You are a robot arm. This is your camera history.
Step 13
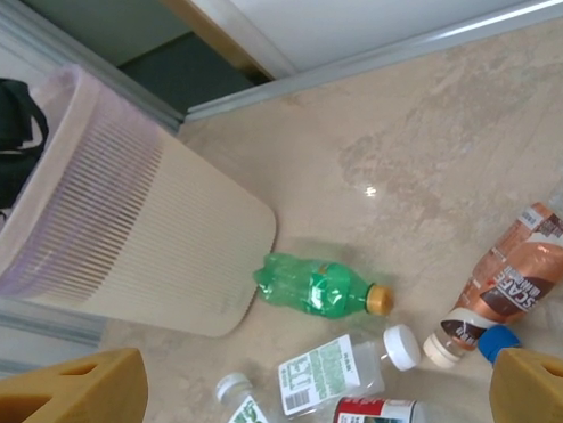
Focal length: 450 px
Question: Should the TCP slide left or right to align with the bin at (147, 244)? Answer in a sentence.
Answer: Relative to the end effector, the bin at (147, 244) falls on the left.

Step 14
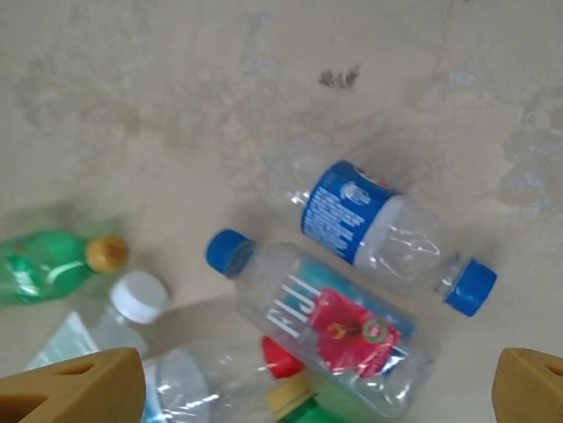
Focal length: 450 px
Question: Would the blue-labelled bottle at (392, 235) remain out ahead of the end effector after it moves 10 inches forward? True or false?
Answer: False.

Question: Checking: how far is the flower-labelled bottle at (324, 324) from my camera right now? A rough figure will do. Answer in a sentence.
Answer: Seen from the camera, the flower-labelled bottle at (324, 324) lies at a depth of 10 inches.

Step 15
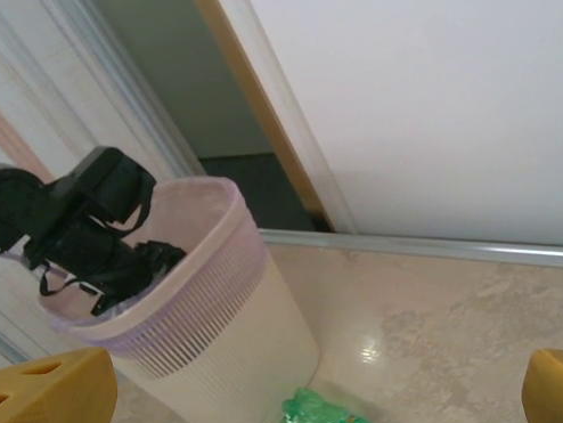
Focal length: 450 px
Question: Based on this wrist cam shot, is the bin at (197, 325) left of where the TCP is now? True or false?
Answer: True.

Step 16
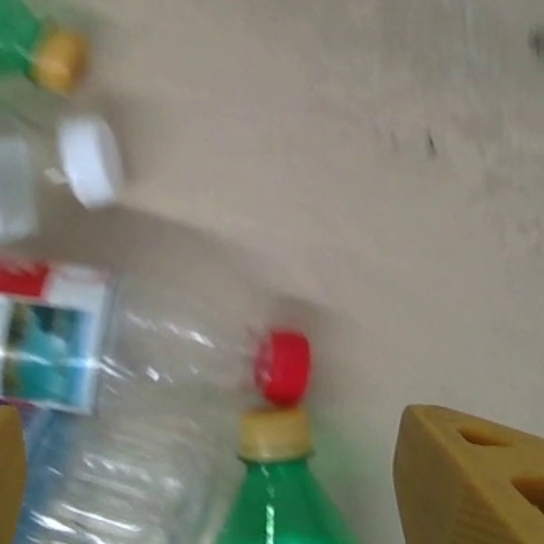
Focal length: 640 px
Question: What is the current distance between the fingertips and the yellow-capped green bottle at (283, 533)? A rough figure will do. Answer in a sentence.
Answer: Right now, the yellow-capped green bottle at (283, 533) is 7 inches from the gripper tips.

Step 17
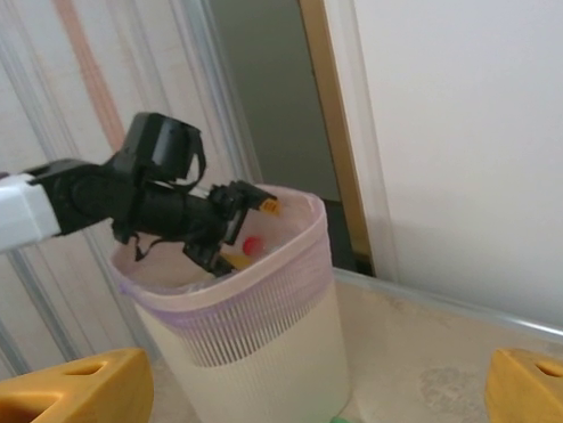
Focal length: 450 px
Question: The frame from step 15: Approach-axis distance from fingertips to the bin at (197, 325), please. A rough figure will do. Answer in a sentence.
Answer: Measured along the approach axis, the fingertips are short of the bin at (197, 325) by 12 inches.

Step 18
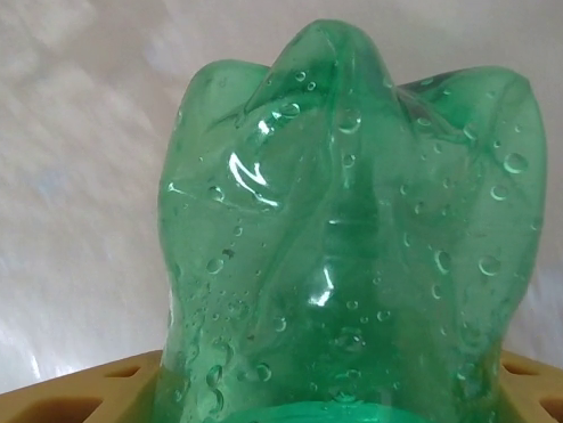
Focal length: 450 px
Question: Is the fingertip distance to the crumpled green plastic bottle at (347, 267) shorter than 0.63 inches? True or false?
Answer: False.

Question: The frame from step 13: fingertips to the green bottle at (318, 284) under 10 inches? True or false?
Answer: False.

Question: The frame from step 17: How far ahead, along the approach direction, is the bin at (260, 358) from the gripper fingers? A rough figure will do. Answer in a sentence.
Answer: Moving straight along its axis, the tool tip reaches the level of the bin at (260, 358) after 12 inches.

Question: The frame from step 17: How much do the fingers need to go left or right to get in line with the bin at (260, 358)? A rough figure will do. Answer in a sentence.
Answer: Centering the tool tip on the bin at (260, 358) calls for a sideways translation of 3 inches left.

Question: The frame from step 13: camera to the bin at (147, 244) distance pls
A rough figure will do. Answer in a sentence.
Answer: The distance between the lens and the bin at (147, 244) is 18 inches.

